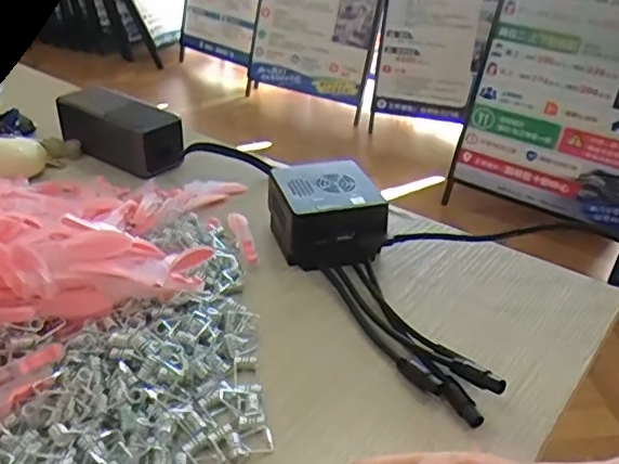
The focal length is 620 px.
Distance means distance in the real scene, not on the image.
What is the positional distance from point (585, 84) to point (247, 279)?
177.6 cm

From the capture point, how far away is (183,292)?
38.8 cm

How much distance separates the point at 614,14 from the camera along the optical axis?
1730 mm

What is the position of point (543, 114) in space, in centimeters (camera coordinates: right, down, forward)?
(68.2, -34.2, 180.4)

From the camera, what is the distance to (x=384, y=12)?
2.530 metres

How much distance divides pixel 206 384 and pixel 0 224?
16.1 centimetres

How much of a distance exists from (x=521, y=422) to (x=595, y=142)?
162.9 centimetres

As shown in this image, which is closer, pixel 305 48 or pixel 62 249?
pixel 62 249

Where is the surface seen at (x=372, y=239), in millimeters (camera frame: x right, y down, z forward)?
(46, 5, 451)

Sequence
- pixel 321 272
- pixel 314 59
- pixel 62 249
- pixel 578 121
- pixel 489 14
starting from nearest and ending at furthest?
pixel 62 249, pixel 321 272, pixel 578 121, pixel 489 14, pixel 314 59

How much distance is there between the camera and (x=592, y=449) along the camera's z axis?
1229mm

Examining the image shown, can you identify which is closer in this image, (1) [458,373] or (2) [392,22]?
(1) [458,373]

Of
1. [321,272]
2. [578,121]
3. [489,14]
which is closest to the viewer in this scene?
[321,272]

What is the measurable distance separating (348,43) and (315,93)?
25.4cm

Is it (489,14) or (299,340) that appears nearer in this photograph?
(299,340)

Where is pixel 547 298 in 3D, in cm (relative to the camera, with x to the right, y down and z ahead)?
(16.6, 4.7, 43.4)

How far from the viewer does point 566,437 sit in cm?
123.7

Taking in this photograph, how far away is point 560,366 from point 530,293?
7.5 cm

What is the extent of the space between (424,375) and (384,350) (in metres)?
0.035

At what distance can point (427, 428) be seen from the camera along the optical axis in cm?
33.5

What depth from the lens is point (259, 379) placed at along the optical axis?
36.2cm

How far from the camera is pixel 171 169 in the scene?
1.939ft

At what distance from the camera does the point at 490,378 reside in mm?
335
